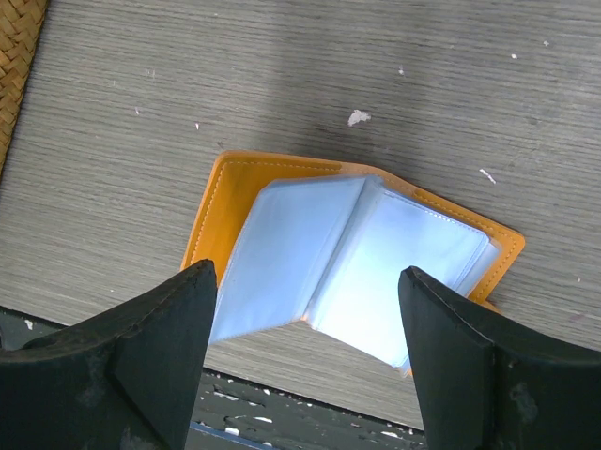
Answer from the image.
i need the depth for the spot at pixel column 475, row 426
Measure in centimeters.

7.8

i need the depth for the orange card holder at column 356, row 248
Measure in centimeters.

20.4

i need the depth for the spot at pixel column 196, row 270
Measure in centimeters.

13.3

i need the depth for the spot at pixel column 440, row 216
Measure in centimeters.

18.4

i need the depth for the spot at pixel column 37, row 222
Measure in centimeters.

27.3

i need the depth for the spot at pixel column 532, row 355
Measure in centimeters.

6.4

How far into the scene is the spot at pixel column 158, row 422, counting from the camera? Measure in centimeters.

9.5

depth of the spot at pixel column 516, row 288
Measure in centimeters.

20.2

